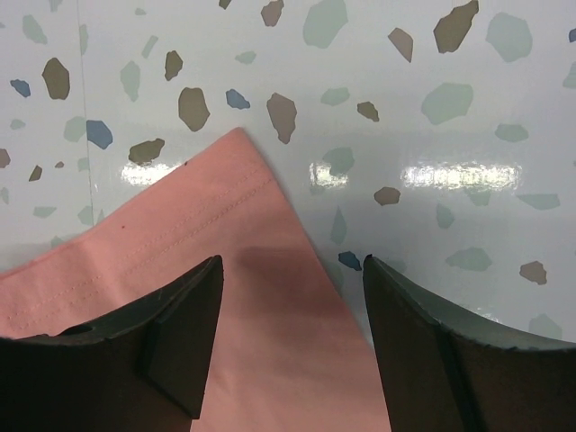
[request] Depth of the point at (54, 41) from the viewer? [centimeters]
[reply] 16 centimeters
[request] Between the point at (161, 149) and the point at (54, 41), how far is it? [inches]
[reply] 3 inches
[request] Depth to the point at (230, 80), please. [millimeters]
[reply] 152 millimeters
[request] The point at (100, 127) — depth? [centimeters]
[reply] 17 centimeters
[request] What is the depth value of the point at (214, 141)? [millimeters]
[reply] 157 millimeters
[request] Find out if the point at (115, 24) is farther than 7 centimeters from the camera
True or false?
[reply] true
